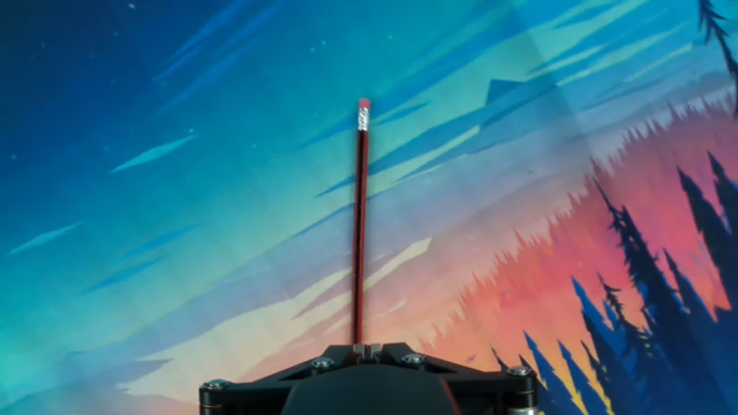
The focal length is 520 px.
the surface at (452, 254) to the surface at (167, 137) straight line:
20.5 centimeters
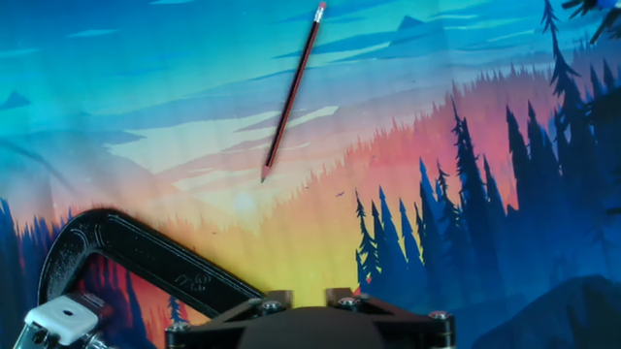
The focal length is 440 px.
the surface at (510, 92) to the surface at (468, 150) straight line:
6.9 centimeters
